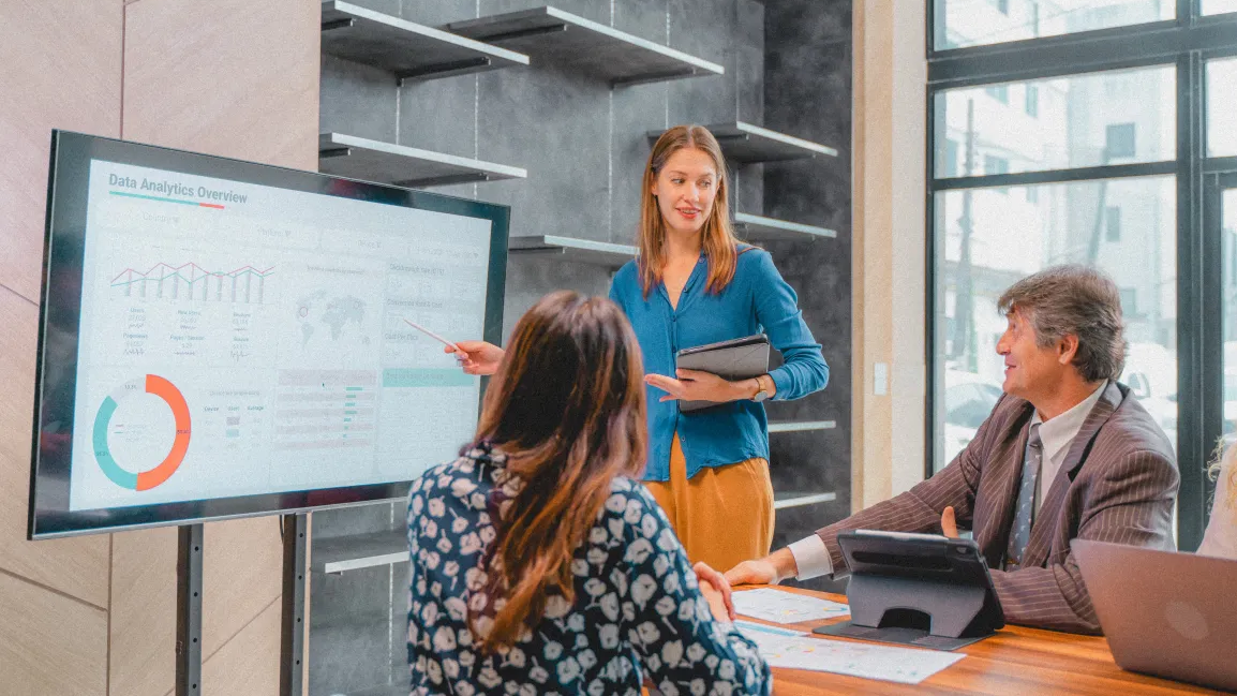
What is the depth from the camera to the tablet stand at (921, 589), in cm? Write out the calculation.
Opposite edges: (814, 632), (1004, 622)
Actual span parallel to the image plane: about 26.2 cm
Span in pixels = sqrt((1004 - 814)^2 + (632 - 622)^2) = 190 px
Focal length: about 1160 px
Distance = focal length * actual span / span in pixels = 1160 * 26.2 / 190 = 160.0 cm
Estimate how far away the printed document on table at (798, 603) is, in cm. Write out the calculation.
Opposite edges: (732, 595), (848, 614)
Actual span parallel to the image plane: about 17.9 cm
Span in pixels = sqrt((848 - 732)^2 + (614 - 595)^2) = 118 px
Distance = focal length * actual span / span in pixels = 1160 * 17.9 / 118 = 176.0 cm
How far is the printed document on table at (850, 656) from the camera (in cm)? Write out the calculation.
Opposite edges: (736, 624), (962, 659)
Actual span parallel to the image plane: about 28.7 cm
Span in pixels = sqrt((962 - 736)^2 + (659 - 624)^2) = 229 px
Distance = focal length * actual span / span in pixels = 1160 * 28.7 / 229 = 145.4 cm
